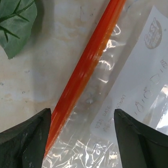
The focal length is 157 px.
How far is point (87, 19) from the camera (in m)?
0.145
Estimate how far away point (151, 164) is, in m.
0.071
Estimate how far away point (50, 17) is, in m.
0.142
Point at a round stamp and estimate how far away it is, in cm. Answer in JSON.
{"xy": [153, 33], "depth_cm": 15.3}
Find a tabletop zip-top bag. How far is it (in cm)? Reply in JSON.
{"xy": [150, 95], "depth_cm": 16.9}
